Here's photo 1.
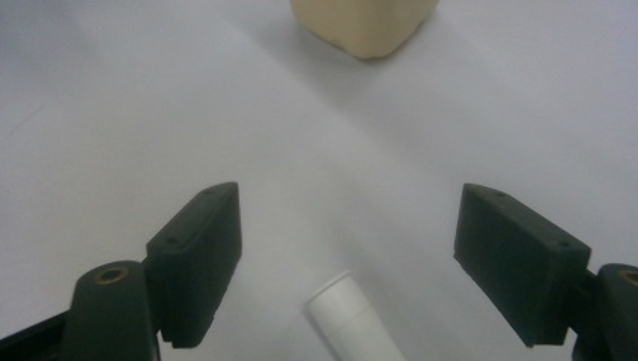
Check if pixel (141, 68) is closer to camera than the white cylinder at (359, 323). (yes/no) no
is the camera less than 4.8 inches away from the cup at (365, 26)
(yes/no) no
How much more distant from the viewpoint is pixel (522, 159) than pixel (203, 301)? My estimate is 4.2 inches.
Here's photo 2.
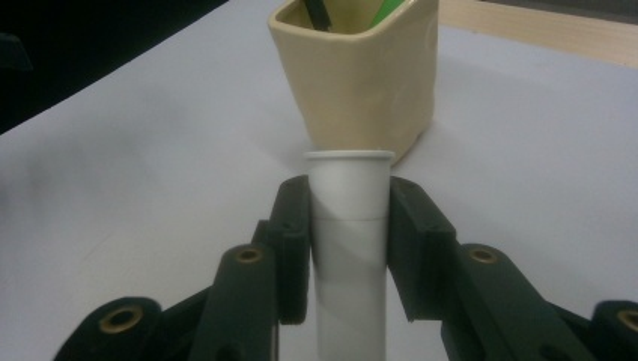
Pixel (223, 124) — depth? About 13.0 inches.
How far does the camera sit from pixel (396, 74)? The depth is 7.3 inches.
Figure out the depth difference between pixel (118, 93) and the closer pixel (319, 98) Pixel (118, 93) is 8.4 inches farther back.
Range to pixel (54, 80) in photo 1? About 9.2 inches.
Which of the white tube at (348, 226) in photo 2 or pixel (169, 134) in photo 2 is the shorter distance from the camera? The white tube at (348, 226) in photo 2, by the look of it.
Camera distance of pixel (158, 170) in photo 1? That's 7.7 inches.
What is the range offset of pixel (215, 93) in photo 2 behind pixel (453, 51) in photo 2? 2.0 inches more distance.
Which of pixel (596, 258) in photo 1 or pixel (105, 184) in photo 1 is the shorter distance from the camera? Pixel (596, 258) in photo 1 is closest.
